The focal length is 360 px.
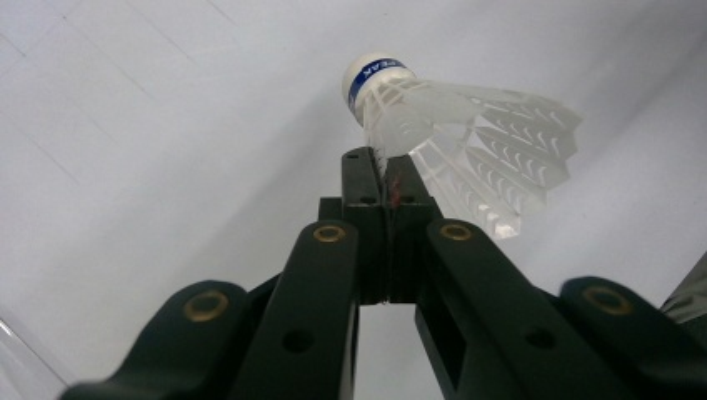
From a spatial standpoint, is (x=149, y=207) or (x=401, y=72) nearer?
(x=401, y=72)

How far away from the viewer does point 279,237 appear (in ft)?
0.622

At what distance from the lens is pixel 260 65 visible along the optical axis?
0.650 ft

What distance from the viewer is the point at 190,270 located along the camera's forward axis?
0.187m

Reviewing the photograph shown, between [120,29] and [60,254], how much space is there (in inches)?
4.96

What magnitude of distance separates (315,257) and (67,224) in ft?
0.607

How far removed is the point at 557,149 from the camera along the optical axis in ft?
0.363

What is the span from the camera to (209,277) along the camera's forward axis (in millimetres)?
187

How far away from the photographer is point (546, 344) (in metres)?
0.054

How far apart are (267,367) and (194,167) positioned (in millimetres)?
166

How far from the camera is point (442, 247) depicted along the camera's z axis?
0.075 m

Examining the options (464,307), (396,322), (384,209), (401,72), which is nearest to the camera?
(464,307)

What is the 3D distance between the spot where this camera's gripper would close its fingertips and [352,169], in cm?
0.7

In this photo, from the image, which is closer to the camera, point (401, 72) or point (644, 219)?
point (401, 72)

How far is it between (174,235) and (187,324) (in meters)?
0.148

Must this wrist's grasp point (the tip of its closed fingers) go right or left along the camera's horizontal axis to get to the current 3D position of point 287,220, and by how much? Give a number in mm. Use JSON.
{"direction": "left", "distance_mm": 40}

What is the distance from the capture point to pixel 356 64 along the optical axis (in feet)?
0.398

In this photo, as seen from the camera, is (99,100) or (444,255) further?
(99,100)

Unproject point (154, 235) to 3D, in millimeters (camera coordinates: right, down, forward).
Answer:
(-105, 18, 189)

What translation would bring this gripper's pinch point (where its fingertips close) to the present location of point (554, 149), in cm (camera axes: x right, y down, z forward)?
(5.7, -1.1, 0.3)

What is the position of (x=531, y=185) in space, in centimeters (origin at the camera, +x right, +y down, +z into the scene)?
(5.8, -0.5, 11.8)

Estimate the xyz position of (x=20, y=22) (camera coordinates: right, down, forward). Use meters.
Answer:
(-0.184, -0.098, 0.199)

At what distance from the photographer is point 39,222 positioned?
18.9cm

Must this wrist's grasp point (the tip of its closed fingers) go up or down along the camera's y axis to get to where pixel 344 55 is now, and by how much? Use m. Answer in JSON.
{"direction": "up", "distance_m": 0.075}

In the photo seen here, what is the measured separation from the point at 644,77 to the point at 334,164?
0.180 m

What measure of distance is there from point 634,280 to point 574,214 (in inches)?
1.84

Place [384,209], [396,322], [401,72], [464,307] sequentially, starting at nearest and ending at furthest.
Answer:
[464,307] < [384,209] < [401,72] < [396,322]
